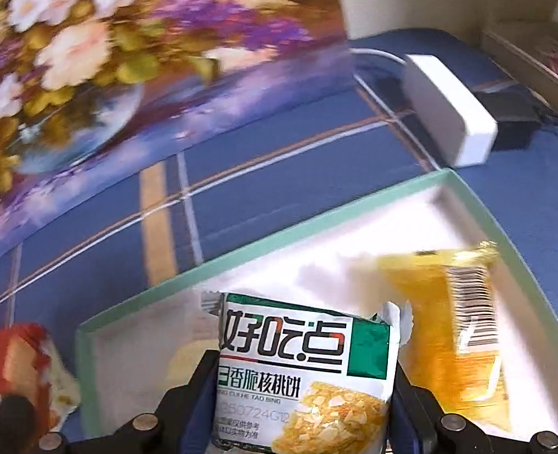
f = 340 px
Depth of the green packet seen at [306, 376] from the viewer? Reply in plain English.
The camera sees the green packet seen at [306, 376] at a depth of 9.0 cm.
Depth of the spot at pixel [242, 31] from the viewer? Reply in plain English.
The camera sees the spot at pixel [242, 31] at a depth of 26.2 cm.
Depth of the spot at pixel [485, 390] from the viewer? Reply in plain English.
The camera sees the spot at pixel [485, 390] at a depth of 12.3 cm.
